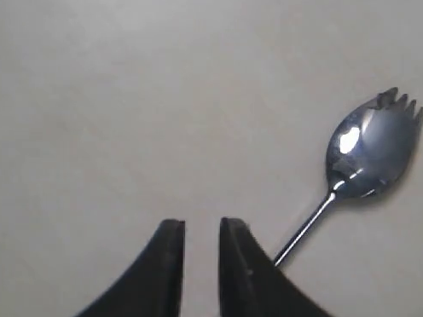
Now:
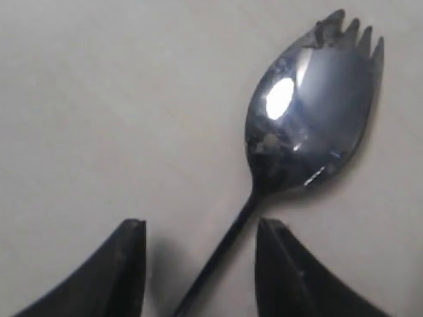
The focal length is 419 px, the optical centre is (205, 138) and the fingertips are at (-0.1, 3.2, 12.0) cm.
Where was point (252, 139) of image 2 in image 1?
[329, 160]
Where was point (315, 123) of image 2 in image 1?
[372, 158]
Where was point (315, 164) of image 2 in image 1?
[369, 185]
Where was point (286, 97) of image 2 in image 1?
[354, 138]
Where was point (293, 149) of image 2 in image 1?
[358, 171]
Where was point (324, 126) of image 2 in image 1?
[378, 161]
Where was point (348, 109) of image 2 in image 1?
[394, 151]
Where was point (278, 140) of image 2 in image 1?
[348, 163]
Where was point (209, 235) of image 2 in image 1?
[290, 225]
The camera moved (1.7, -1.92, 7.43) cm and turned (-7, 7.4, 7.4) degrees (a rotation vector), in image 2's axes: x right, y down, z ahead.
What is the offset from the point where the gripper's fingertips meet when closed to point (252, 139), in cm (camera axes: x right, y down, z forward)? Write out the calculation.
In image 1: (329, 160)
Lens distortion: small
Without the rotation = (329, 160) rotated by (7, -7.4, -7.4) degrees = (271, 97)
Parallax in y = 97 - 139 = -42 px
Pixels from centre = 97 - 138 = -41 px
Depth = (focal length * move down - pixels from centre * move ahead) / parallax = (419 * (-1.92) - (-41) * 7.43) / (-42) = (-804.48 - (-304.63)) / (-42) = -499.85 / (-42) = 11.9 cm
Right of the camera = (x - centre x) * depth / focal length = (252 - 205) * 11.9 / 419 = 1.3 cm
Down from the camera = (y - centre y) * depth / focal length = (139 - 138) * 11.9 / 419 = 0.0 cm
Offset = (right, down, depth) - fingertips = (1.3, 0.0, 11.9) - (-0.1, 3.2, 12.0) = (1.4, -3.2, -0.1) cm
Is that point where the fingertips would close? no
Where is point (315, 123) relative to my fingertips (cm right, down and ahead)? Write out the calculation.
In image 1: (372, 158)
Lens distortion: small
Without the rotation = (372, 158) rotated by (7, -7.4, -7.4) degrees = (311, 90)
Parallax in y = 90 - 123 = -33 px
Pixels from centre = 90 - 138 = -48 px
Depth = (focal length * move down - pixels from centre * move ahead) / parallax = (419 * (-1.92) - (-48) * 7.43) / (-33) = (-804.48 - (-356.64)) / (-33) = -447.84 / (-33) = 13.6 cm
Right of the camera = (x - centre x) * depth / focal length = (315 - 205) * 13.6 / 419 = 3.6 cm
Down from the camera = (y - centre y) * depth / focal length = (123 - 138) * 13.6 / 419 = -0.5 cm
Offset = (right, down, depth) - fingertips = (3.6, -0.5, 13.6) - (-0.1, 3.2, 12.0) = (3.7, -3.7, 1.6) cm
Is that point where the fingertips would close? no
